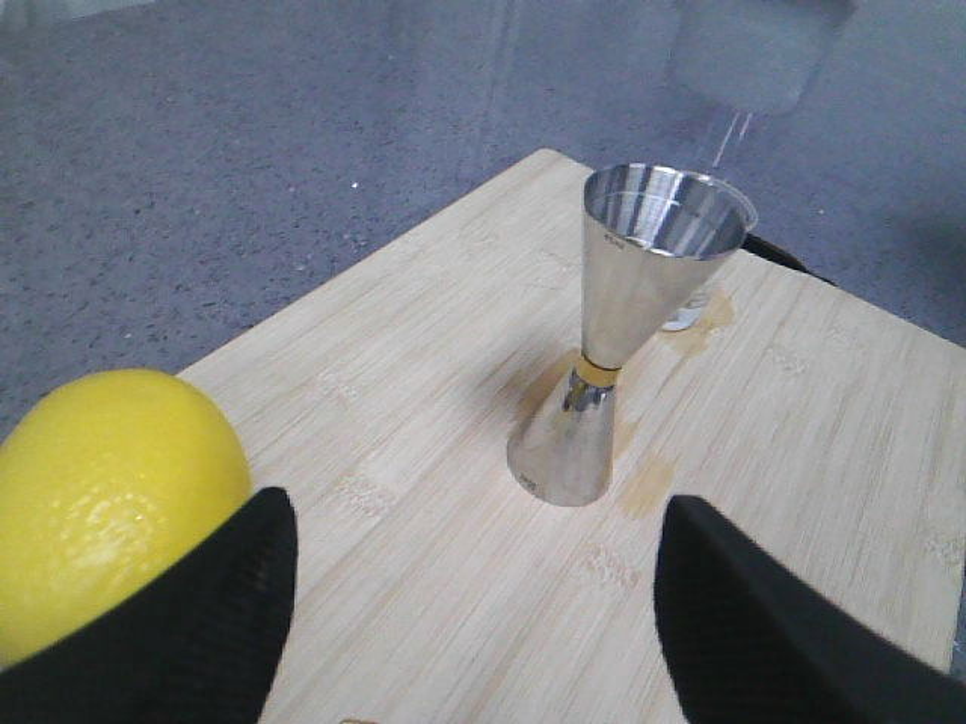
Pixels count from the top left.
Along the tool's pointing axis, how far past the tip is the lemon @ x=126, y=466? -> ~6.2 centimetres
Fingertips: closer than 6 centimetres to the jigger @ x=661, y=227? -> no
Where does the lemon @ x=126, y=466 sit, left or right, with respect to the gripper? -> left
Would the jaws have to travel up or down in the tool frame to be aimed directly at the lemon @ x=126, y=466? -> down
